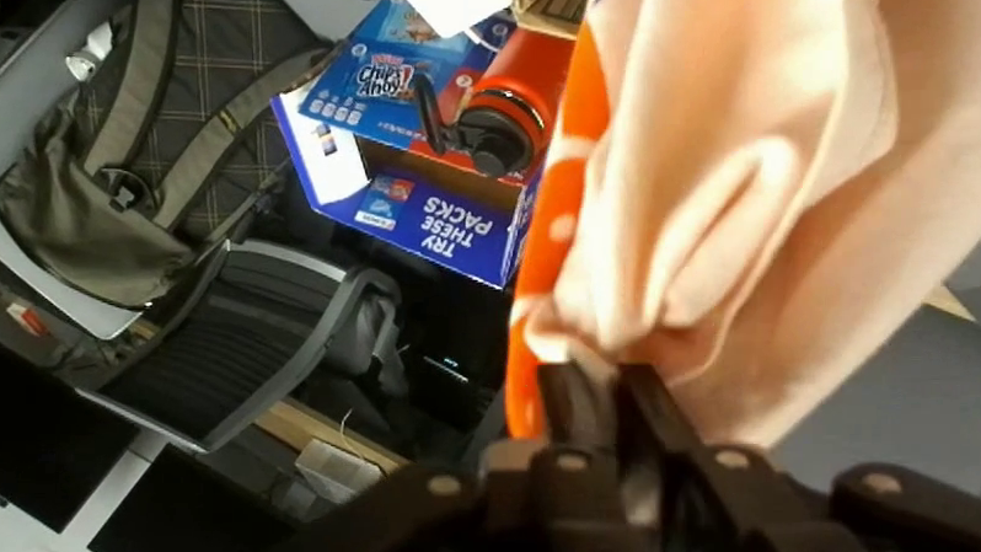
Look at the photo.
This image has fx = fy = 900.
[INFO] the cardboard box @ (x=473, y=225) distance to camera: 941 millimeters
